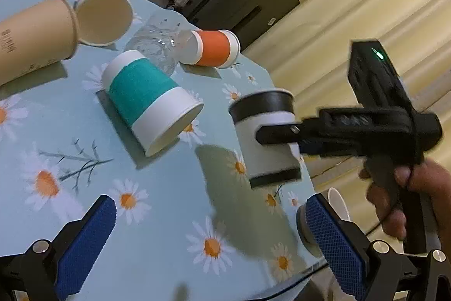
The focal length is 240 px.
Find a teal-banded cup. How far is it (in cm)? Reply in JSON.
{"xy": [156, 108], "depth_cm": 20.1}
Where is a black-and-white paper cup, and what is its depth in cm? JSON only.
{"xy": [270, 164], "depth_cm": 21.5}
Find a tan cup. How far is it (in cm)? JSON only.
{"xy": [40, 35], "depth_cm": 15.0}
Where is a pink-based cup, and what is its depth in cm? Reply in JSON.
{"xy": [105, 12], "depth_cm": 22.7}
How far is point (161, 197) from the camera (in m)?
0.226
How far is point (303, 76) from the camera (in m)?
1.072
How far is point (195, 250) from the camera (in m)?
0.219
